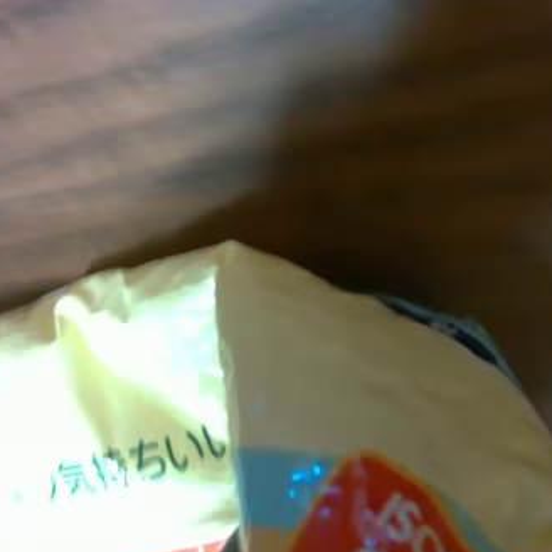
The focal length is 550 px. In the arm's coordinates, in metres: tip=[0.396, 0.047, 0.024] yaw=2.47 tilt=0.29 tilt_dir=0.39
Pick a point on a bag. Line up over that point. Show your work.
Bag: at (207, 396)
Where the gripper would land: (348, 378)
Gap right in the picture ~ -0.021 m
Gap up in the picture ~ 0.017 m (measured in the arm's xy plane; from this camera angle, the point appears below the landing spot)
Picture right, in the arm's axes = (cos(yaw), sin(yaw)) = (cos(2.47), sin(2.47)) = (-0.783, 0.622)
Picture up, in the arm's axes = (-sin(yaw), cos(yaw)) = (-0.622, -0.783)
Move = gap right * picture right + gap up * picture up = -0.021 * (-0.783, 0.622) + 0.017 * (-0.622, -0.783) = (0.006, -0.026) m
Goal = tip + move = (0.396, 0.047) + (0.006, -0.026) = (0.402, 0.021) m
Length of the move = sqrt(0.006**2 + (-0.026)**2) = 0.027 m
Lined up already (within 0.02 m)? 0.027 >= 0.02, so no
